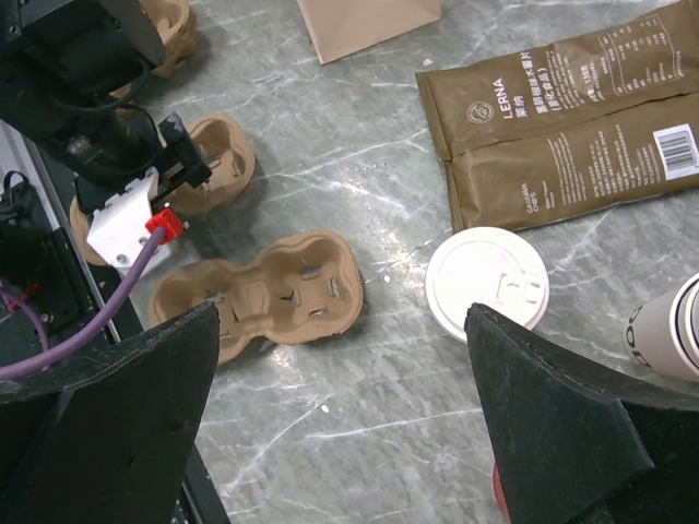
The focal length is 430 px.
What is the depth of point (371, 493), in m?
0.40
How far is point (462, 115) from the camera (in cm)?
44.1
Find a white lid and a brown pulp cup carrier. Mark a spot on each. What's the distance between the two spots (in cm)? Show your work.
White lid: pixel (488, 266), depth: about 31.4 cm
Brown pulp cup carrier: pixel (299, 295), depth: about 45.0 cm
Offset in the image plane: about 15.9 cm
Depth offset = 45.0 - 31.4 = 13.6 cm
Total distance = sqrt(offset in the image plane^2 + depth offset^2) = sqrt(15.9^2 + 13.6^2) = 20.9 cm
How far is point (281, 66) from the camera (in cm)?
52.5
